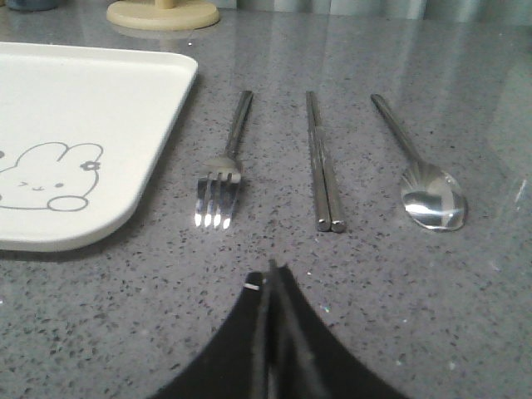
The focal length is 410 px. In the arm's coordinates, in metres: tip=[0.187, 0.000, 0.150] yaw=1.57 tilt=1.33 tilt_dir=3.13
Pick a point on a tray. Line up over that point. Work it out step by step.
Tray: at (89, 114)
Spot straight below the gripper: (272, 391)
Error right in the picture ≈ -0.134 m
Error up in the picture ≈ 0.208 m
Picture right, in the arm's axes = (cos(yaw), sin(yaw)) = (cos(1.57), sin(1.57)) = (0.001, 1.000)
Picture up, in the arm's axes = (-sin(yaw), cos(yaw)) = (-1.000, 0.001)
Move = error right × picture right + error up × picture up = -0.134 × (0.001, 1.000) + 0.208 × (-1.000, 0.001) = (-0.208, -0.134) m
New position = tip + move = (0.187, 0.000) + (-0.208, -0.134) = (-0.021, -0.134) m
Distance to move = √((-0.208)² + (-0.134)²) = 0.247 m
Lined up to begin with (within 0.02 m)? 0.247 ≥ 0.02, so no
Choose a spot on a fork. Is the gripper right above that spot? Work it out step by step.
Fork: at (219, 183)
Spot straight below the gripper: (272, 391)
Error right in the picture ≈ -0.028 m
Error up in the picture ≈ 0.112 m
Picture right, in the arm's axes = (cos(yaw), sin(yaw)) = (cos(1.57), sin(1.57)) = (0.001, 1.000)
Picture up, in the arm's axes = (-sin(yaw), cos(yaw)) = (-1.000, 0.001)
Move = error right × picture right + error up × picture up = -0.028 × (0.001, 1.000) + 0.112 × (-1.000, 0.001) = (-0.112, -0.028) m
New position = tip + move = (0.187, 0.000) + (-0.112, -0.028) = (0.075, -0.028) m
Distance to move = √((-0.112)² + (-0.028)²) = 0.115 m
Lined up (within 0.02 m)? 0.115 ≥ 0.02, so no
